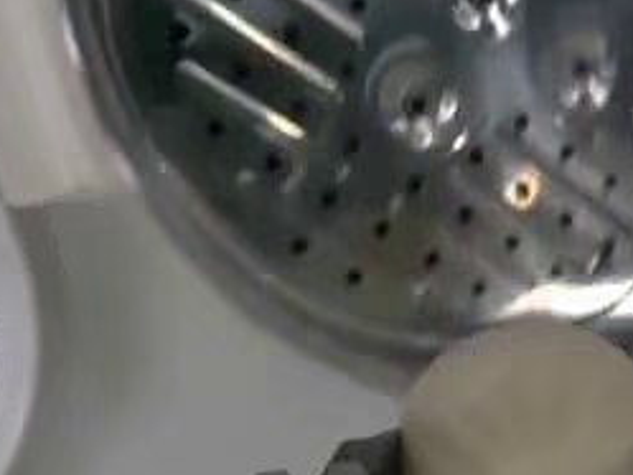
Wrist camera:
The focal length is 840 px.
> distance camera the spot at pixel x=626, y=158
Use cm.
34.9 centimeters
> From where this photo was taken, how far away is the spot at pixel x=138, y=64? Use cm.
32.4 centimeters
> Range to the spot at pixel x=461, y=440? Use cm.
21.9 centimeters
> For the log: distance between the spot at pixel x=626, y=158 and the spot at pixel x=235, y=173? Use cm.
16.4 centimeters
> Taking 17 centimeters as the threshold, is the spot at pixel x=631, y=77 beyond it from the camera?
yes
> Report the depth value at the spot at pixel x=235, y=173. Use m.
0.333 meters
